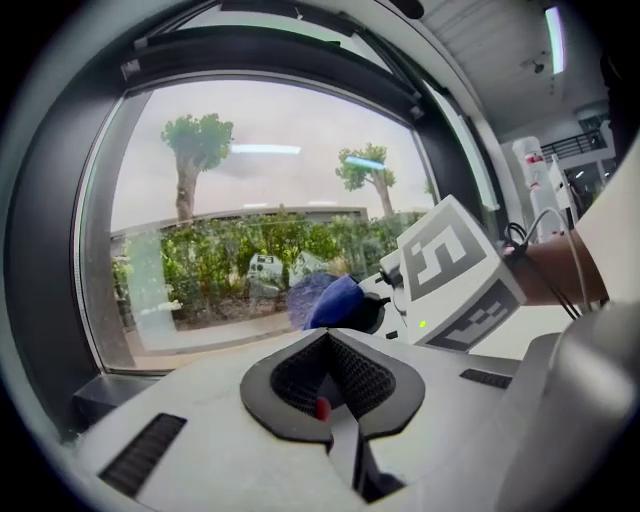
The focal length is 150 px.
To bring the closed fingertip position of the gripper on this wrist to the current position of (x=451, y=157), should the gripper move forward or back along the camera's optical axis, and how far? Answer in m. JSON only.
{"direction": "forward", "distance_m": 0.239}

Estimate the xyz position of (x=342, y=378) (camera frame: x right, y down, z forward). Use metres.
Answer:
(0.012, 0.087, 0.083)

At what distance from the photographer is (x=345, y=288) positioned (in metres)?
0.149

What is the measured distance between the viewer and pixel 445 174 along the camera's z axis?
38.0 centimetres

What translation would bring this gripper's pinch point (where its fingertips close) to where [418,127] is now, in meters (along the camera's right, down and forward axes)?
(0.339, -0.509, 0.293)

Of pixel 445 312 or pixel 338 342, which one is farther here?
pixel 338 342

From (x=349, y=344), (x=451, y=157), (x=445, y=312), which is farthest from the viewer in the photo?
(x=451, y=157)

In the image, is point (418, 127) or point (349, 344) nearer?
point (349, 344)

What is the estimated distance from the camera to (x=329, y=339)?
0.312ft

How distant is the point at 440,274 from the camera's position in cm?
6.9

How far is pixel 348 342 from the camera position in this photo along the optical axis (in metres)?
0.085

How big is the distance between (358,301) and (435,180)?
1.701 feet

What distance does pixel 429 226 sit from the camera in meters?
0.090

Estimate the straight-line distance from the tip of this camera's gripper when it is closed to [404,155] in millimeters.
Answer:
541

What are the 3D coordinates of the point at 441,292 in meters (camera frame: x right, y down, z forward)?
(0.060, 0.021, 0.064)

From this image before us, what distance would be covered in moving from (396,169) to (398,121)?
0.219m

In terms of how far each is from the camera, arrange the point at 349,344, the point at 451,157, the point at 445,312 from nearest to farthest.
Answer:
the point at 445,312, the point at 349,344, the point at 451,157

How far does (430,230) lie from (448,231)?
1.5 cm

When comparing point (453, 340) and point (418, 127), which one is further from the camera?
point (418, 127)

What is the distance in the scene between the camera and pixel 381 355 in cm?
6.7

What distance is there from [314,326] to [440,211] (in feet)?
0.479

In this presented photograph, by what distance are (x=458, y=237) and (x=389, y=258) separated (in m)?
0.065

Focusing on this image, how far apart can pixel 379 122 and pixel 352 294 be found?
0.545 metres

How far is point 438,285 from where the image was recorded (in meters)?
0.067

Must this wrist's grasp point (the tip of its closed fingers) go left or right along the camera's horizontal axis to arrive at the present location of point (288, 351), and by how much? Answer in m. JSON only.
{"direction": "left", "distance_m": 0.028}

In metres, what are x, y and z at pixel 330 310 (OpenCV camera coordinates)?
(0.006, 0.059, 0.141)

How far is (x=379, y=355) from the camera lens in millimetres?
67
